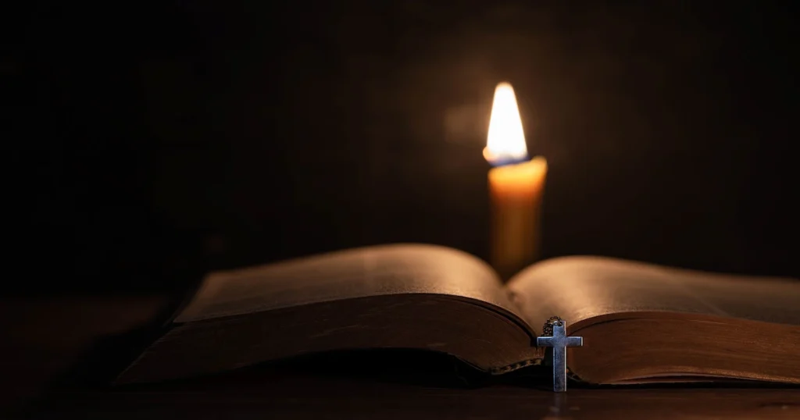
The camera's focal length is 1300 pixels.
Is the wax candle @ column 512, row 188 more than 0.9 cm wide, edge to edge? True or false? True.
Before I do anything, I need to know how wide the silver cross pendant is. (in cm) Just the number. 1.6
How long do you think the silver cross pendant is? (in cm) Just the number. 2.6
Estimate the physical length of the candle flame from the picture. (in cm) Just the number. 3.5
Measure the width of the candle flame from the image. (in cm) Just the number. 1.4
